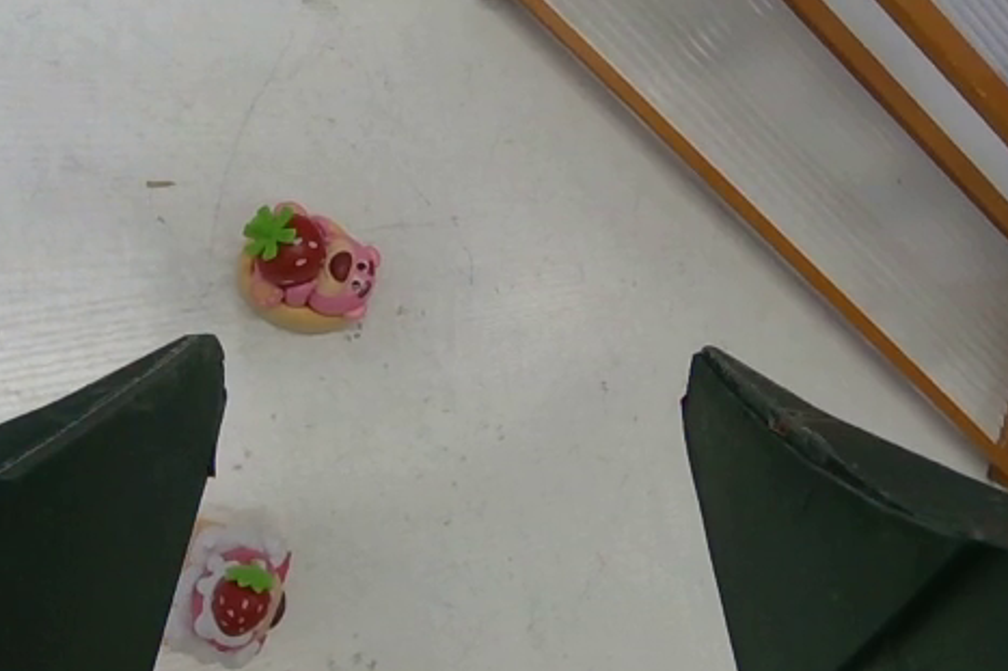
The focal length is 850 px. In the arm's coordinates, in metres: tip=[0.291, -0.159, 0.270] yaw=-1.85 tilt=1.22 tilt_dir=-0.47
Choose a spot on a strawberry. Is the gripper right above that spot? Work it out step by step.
Strawberry: at (240, 600)
Where the gripper would land: (212, 449)
Error right in the picture ≈ 0.004 m
Error up in the picture ≈ -0.057 m
Picture right, in the arm's axes = (cos(yaw), sin(yaw)) = (cos(-1.85), sin(-1.85)) = (-0.276, -0.961)
Picture up, in the arm's axes = (-sin(yaw), cos(yaw)) = (0.961, -0.276)
Move = error right · picture right + error up · picture up = 0.004 · (-0.276, -0.961) + (-0.057) · (0.961, -0.276) = (-0.056, 0.012) m
New position = tip + move = (0.291, -0.159) + (-0.056, 0.012) = (0.235, -0.147) m
Length of the move = √((-0.056)² + 0.012²) = 0.057 m
Lined up (within 0.02 m)? 0.057 ≥ 0.02, so no
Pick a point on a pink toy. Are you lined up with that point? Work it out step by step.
Pink toy: at (307, 277)
Where the gripper would land: (212, 449)
Error right in the picture ≈ 0.026 m
Error up in the picture ≈ 0.070 m
Picture right, in the arm's axes = (cos(yaw), sin(yaw)) = (cos(-1.85), sin(-1.85)) = (-0.276, -0.961)
Picture up, in the arm's axes = (-sin(yaw), cos(yaw)) = (0.961, -0.276)
Move = error right · picture right + error up · picture up = 0.026 · (-0.276, -0.961) + 0.070 · (0.961, -0.276) = (0.060, -0.044) m
New position = tip + move = (0.291, -0.159) + (0.060, -0.044) = (0.351, -0.203) m
Length of the move = √(0.060² + (-0.044)²) = 0.074 m
Lined up (within 0.02 m)? 0.074 ≥ 0.02, so no
